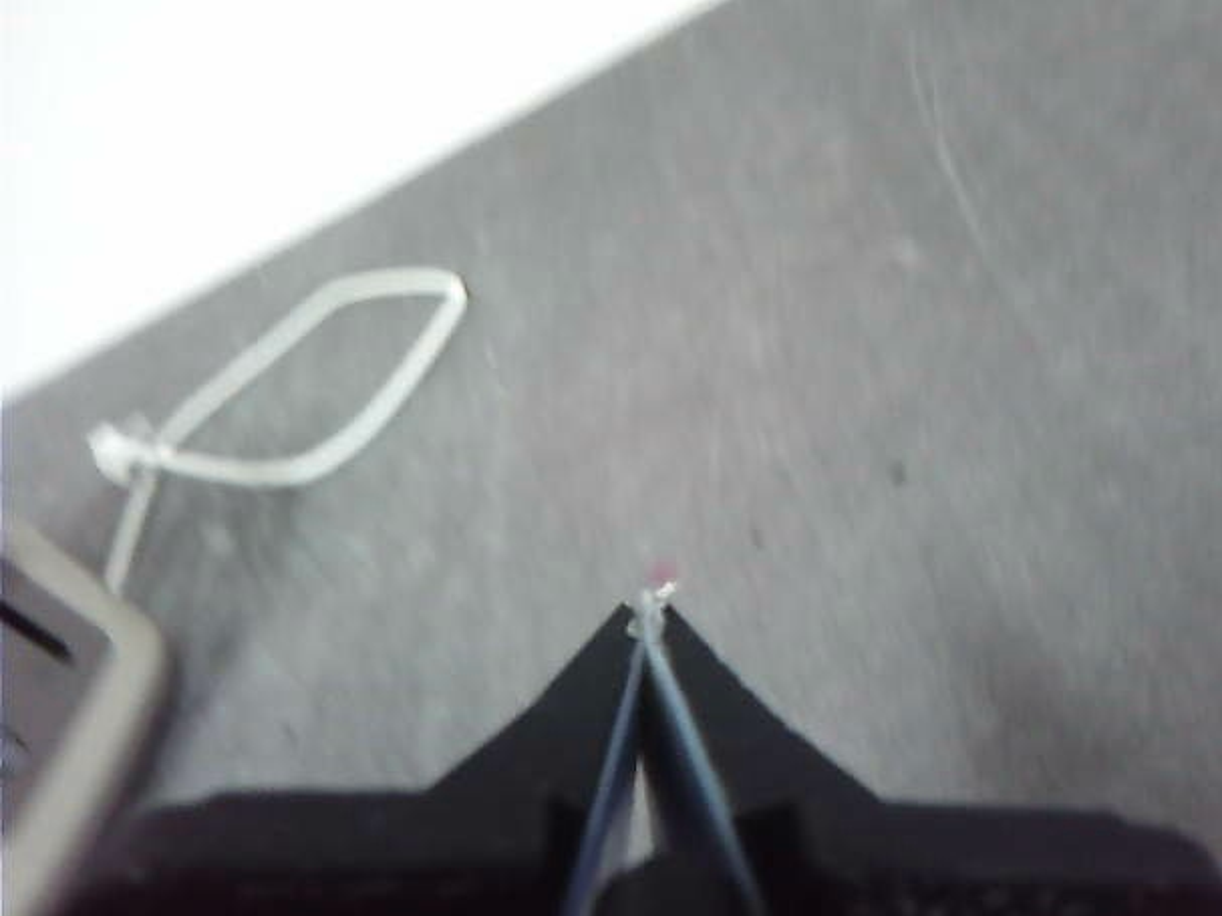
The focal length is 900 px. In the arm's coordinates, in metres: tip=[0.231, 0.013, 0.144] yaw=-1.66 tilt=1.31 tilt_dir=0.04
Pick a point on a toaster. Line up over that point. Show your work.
Toaster: pixel (73, 709)
Where the gripper would land: below the image
Gap right in the image ~ -0.273 m
Gap up in the image ~ 0.115 m
Image right, in the arm's axes = (cos(yaw), sin(yaw)) = (cos(-1.66), sin(-1.66)) = (-0.089, -0.996)
Image up, in the arm's axes = (-sin(yaw), cos(yaw)) = (0.996, -0.089)
Move = gap right * image right + gap up * image up = -0.273 * (-0.089, -0.996) + 0.115 * (0.996, -0.089) = (0.139, 0.262) m
Goal = tip + move = (0.231, 0.013) + (0.139, 0.262) = (0.370, 0.275) m
Length of the move = sqrt(0.139**2 + 0.262**2) = 0.297 m
Lined up before the move (within 0.02 m)? 0.297 >= 0.02, so no
